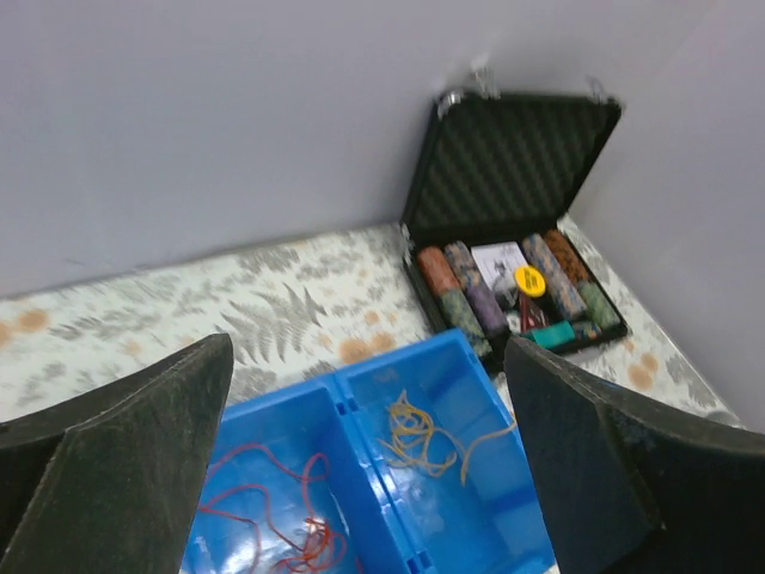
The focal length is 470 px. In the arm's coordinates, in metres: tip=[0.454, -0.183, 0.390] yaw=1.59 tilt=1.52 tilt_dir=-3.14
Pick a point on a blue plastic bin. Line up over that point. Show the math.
Blue plastic bin: at (482, 526)
Spot straight below the gripper: (256, 539)
Gap right in the picture ≈ 0.233 m
Gap up in the picture ≈ 0.023 m
Picture right, in the arm's axes = (cos(yaw), sin(yaw)) = (cos(1.59), sin(1.59)) = (-0.019, 1.000)
Picture up, in the arm's axes = (-sin(yaw), cos(yaw)) = (-1.000, -0.019)
Move = gap right × picture right + gap up × picture up = 0.233 × (-0.019, 1.000) + 0.023 × (-1.000, -0.019) = (-0.027, 0.233) m
New position = tip + move = (0.454, -0.183) + (-0.027, 0.233) = (0.427, 0.050) m
Length of the move = √((-0.027)² + 0.233²) = 0.235 m
Already lined up (within 0.02 m)? 0.235 ≥ 0.02, so no
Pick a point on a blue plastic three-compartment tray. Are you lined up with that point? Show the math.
Blue plastic three-compartment tray: at (404, 520)
Spot straight below the gripper: (256, 539)
Gap right in the picture ≈ 0.106 m
Gap up in the picture ≈ 0.003 m
Picture right, in the arm's axes = (cos(yaw), sin(yaw)) = (cos(1.59), sin(1.59)) = (-0.019, 1.000)
Picture up, in the arm's axes = (-sin(yaw), cos(yaw)) = (-1.000, -0.019)
Move = gap right × picture right + gap up × picture up = 0.106 × (-0.019, 1.000) + 0.003 × (-1.000, -0.019) = (-0.005, 0.106) m
New position = tip + move = (0.454, -0.183) + (-0.005, 0.106) = (0.449, -0.077) m
Length of the move = √((-0.005)² + 0.106²) = 0.106 m
Lined up (within 0.02 m)? 0.106 ≥ 0.02, so no
